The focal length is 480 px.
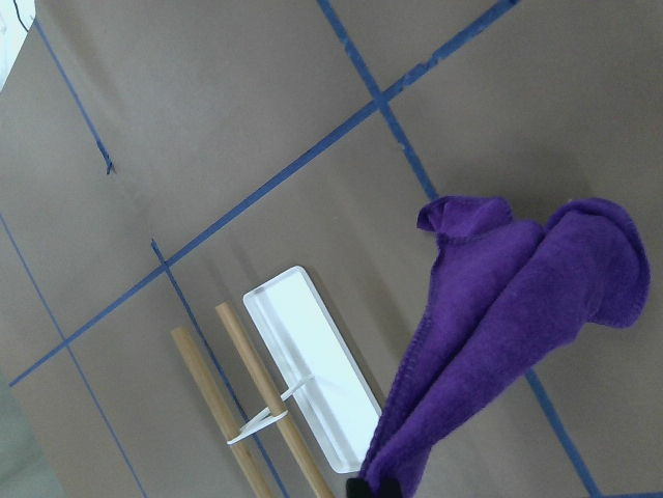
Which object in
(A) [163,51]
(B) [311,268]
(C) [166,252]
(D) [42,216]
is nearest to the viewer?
(B) [311,268]

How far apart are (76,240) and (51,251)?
0.102 m

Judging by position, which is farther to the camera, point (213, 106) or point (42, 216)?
point (42, 216)

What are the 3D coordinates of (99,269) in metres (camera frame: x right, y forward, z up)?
(-0.380, 0.782, -0.036)

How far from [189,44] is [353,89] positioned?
0.724 ft

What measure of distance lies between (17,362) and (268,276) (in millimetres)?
901

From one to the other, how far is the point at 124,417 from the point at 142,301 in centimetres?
28.9

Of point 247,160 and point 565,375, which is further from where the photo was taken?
point 247,160

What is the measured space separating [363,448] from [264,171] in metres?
0.335

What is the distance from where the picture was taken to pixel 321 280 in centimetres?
52.2

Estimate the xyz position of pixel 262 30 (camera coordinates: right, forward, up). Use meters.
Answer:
(-0.070, 0.474, 0.215)

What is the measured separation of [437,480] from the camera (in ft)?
1.658

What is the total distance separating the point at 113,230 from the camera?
28.68 inches

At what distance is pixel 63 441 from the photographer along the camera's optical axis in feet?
3.583

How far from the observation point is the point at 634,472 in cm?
38.8

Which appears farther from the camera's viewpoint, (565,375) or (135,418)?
(135,418)

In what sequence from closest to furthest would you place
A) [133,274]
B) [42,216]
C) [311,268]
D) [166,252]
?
[311,268], [166,252], [133,274], [42,216]

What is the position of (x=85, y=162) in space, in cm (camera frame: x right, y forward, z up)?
(-37.1, 71.8, 12.8)

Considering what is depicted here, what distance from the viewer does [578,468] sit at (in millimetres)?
414

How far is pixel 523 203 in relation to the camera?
0.380 m

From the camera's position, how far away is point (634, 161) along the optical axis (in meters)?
0.330

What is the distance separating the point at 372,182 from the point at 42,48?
0.574 m

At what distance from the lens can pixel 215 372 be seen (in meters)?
0.680
